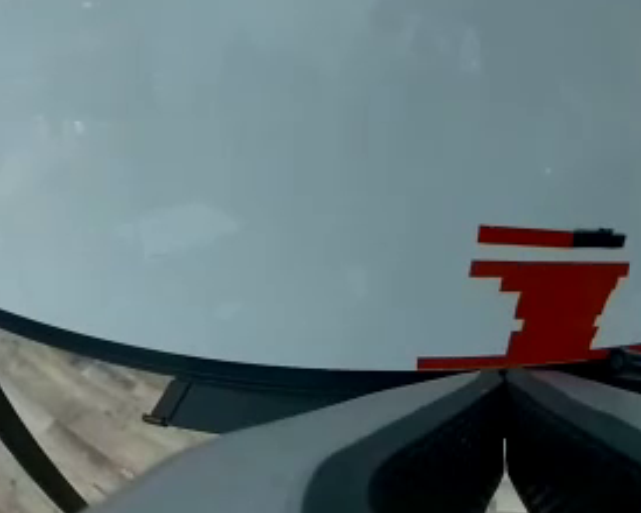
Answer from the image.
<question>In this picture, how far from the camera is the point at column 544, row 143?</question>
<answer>13.8 centimetres</answer>
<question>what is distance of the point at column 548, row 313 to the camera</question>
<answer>18.3 centimetres</answer>
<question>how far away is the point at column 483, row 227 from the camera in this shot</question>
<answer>16.6 centimetres</answer>
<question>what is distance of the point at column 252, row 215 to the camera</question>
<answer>19.1 centimetres</answer>
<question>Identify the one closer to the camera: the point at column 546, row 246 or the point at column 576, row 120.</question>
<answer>The point at column 576, row 120</answer>
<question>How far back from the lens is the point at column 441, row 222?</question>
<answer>17.0 centimetres</answer>
